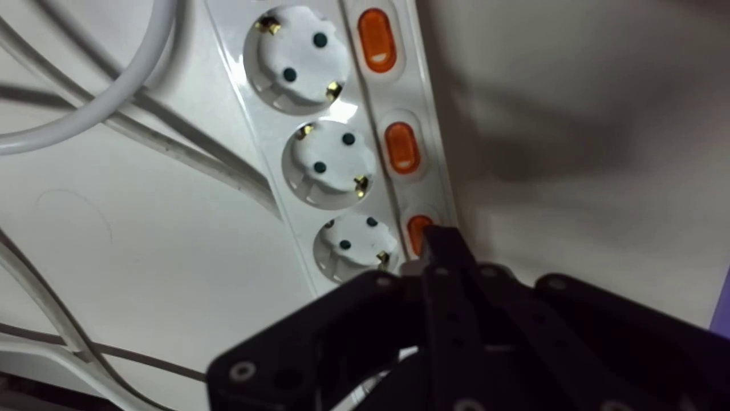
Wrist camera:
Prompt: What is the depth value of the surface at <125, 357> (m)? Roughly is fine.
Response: Roughly 0.29 m

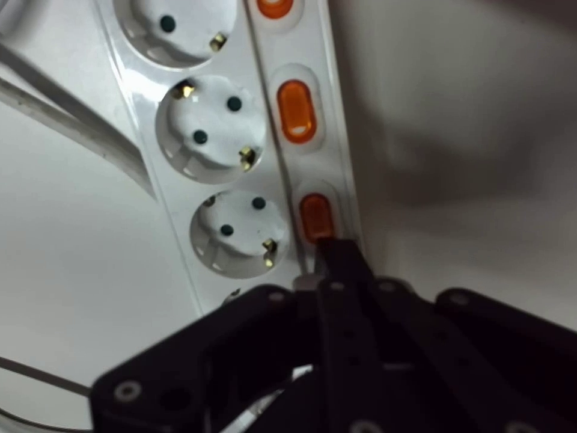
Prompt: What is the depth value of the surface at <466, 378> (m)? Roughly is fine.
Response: Roughly 0.09 m

